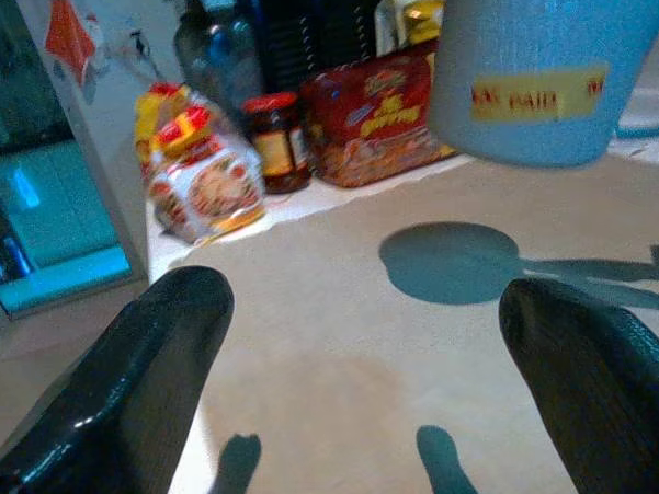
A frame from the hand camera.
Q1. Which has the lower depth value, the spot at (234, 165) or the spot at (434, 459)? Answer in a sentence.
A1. Comparing how far the spot at (234, 165) and the spot at (434, 459) are from the camera, the nearer is the spot at (434, 459).

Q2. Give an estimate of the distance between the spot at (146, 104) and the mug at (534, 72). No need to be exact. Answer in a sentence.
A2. The Euclidean distance from the spot at (146, 104) to the mug at (534, 72) measures 16 in.

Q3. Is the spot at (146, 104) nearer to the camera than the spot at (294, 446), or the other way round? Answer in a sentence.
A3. Of the spot at (294, 446) and the spot at (146, 104), the shallower in depth is the spot at (294, 446).

